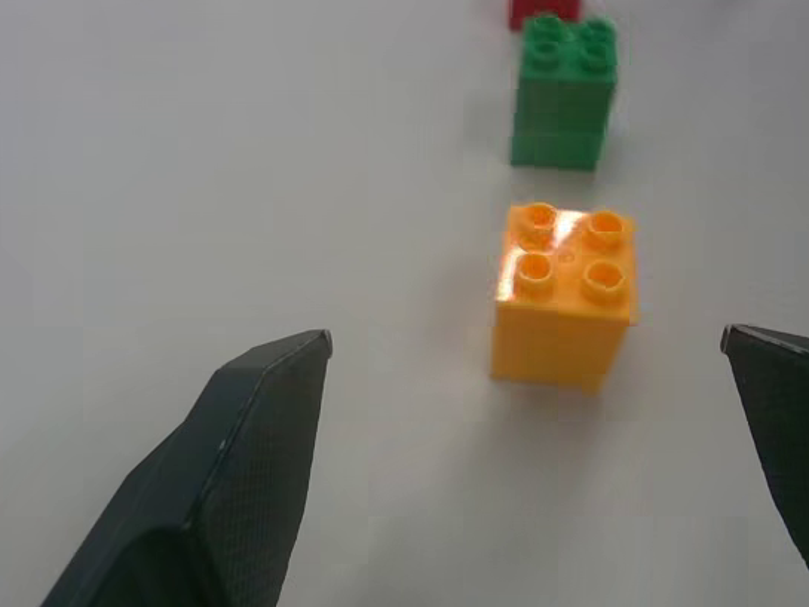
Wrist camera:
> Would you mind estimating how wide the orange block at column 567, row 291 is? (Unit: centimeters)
I'd estimate 3.1 cm.
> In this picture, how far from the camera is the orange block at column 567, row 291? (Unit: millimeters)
133 mm.
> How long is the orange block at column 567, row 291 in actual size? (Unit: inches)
Estimated 1.8 in.
